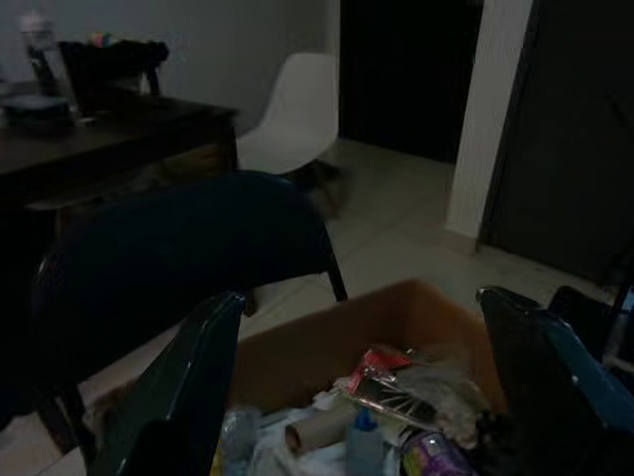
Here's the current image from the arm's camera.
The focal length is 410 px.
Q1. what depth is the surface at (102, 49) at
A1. 120.4 cm

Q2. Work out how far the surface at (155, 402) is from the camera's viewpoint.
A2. 6.5 cm

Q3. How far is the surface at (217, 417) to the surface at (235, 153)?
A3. 104.9 cm

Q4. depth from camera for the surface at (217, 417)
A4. 8.2 cm

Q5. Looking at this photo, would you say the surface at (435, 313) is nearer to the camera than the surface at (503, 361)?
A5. No

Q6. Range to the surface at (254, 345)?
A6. 51.4 cm

